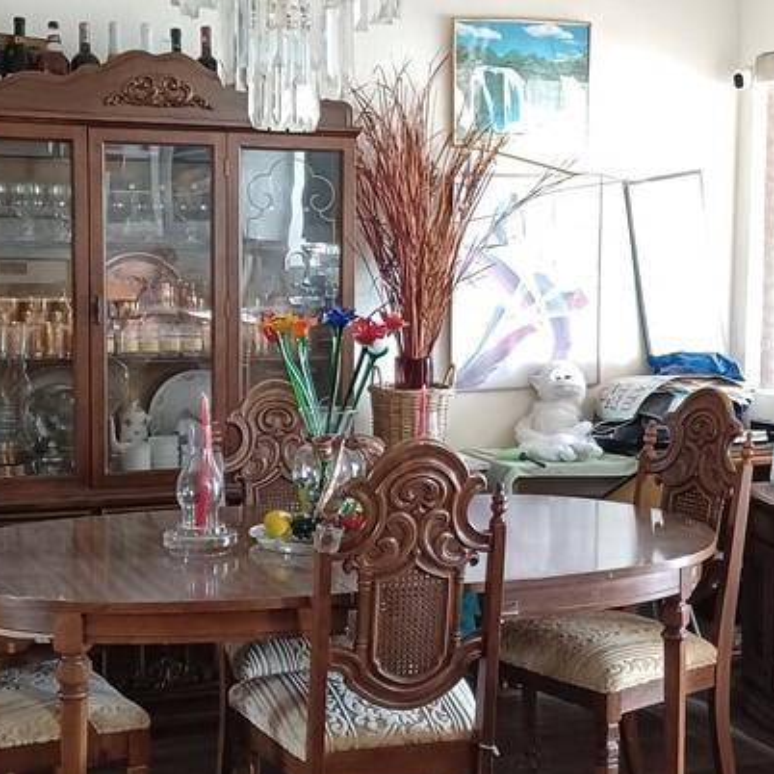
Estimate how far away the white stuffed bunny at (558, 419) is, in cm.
528.1
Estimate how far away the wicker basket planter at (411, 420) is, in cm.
454.3
